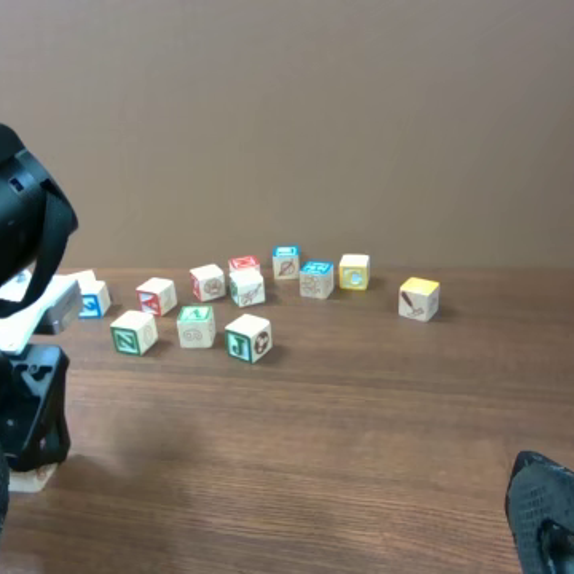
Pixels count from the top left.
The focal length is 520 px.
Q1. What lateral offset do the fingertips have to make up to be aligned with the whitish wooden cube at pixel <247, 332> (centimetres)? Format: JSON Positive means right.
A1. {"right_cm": -1.1}

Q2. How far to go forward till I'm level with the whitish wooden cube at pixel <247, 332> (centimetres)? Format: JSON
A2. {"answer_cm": 32.6}

